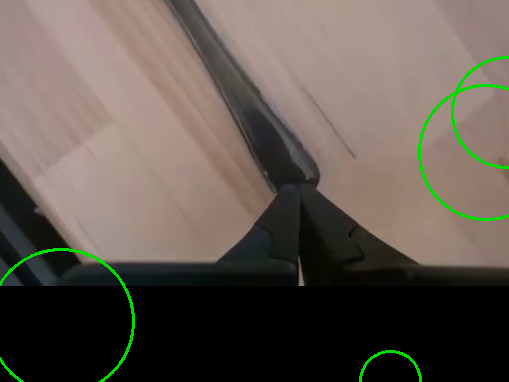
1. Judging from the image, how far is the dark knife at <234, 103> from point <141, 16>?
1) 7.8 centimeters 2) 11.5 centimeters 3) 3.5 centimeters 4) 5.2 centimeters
4
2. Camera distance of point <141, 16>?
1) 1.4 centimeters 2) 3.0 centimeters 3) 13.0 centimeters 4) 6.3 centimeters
3
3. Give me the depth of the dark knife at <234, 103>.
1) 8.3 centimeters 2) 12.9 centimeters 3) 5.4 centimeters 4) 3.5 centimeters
2
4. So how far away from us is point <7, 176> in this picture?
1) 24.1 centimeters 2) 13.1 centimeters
2
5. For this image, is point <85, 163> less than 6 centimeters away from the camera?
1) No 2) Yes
1
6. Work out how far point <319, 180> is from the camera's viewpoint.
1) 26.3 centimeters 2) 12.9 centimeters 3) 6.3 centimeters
2
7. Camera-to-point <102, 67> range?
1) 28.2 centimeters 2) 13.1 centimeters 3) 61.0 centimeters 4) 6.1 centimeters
2
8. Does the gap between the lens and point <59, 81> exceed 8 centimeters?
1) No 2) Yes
2
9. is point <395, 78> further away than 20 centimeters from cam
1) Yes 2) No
2
